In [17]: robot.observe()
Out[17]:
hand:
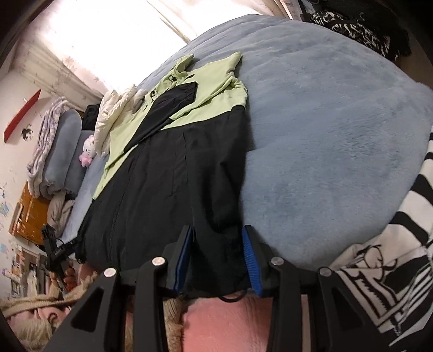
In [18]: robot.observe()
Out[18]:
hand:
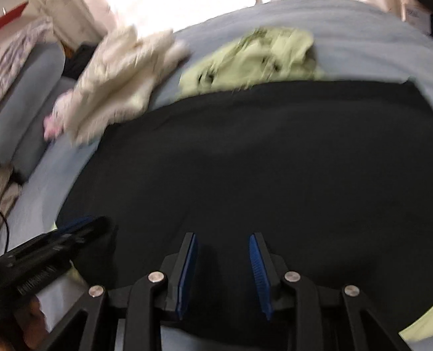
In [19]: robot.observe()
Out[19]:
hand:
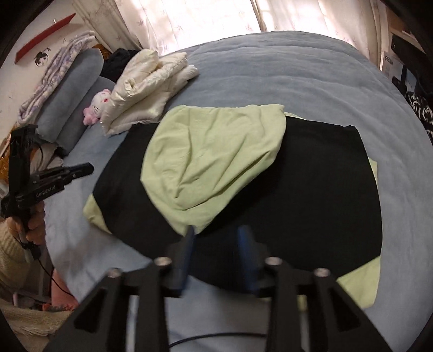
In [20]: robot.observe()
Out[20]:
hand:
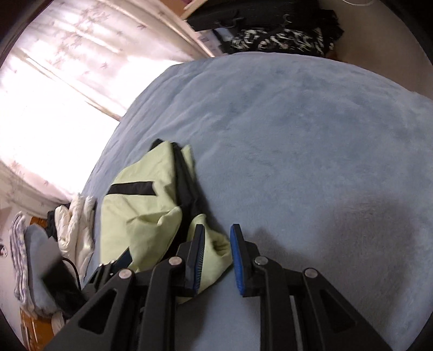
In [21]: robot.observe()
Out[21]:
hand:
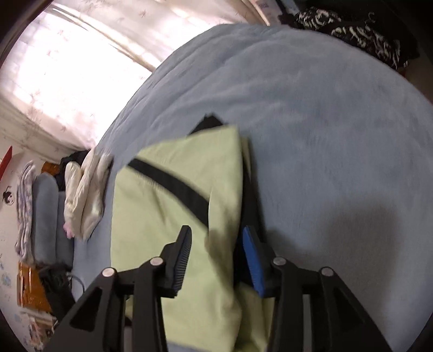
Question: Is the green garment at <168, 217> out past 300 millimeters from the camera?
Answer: Nope.

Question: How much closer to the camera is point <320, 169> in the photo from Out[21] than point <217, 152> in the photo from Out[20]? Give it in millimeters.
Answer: 99

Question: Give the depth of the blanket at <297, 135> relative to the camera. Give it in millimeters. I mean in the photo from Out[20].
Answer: 162

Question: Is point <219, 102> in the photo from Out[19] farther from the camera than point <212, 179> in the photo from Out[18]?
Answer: Yep.

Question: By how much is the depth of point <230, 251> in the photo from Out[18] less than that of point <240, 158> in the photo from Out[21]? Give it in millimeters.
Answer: 23

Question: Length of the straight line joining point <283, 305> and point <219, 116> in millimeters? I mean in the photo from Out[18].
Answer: 219

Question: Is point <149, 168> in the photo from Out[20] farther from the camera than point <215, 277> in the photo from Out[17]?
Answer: Yep.

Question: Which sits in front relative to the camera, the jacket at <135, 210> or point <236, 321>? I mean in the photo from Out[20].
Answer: point <236, 321>

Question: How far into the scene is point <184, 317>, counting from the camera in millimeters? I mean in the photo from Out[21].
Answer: 118

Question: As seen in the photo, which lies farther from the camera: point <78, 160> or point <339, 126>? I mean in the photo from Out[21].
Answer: point <78, 160>

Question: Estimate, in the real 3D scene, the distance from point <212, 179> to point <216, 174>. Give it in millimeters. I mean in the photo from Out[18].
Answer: 5

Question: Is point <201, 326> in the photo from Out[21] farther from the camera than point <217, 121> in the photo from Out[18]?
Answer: Nope.

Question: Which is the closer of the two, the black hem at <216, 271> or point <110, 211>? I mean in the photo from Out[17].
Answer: black hem at <216, 271>

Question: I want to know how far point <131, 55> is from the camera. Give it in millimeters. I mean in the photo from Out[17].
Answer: 982

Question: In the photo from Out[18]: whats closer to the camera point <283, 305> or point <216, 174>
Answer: point <283, 305>

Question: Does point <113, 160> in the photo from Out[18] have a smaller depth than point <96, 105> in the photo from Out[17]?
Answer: Yep.

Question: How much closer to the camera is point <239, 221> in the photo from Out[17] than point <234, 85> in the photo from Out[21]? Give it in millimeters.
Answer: 148

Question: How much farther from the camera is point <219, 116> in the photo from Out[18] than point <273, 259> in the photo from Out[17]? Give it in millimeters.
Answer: 167

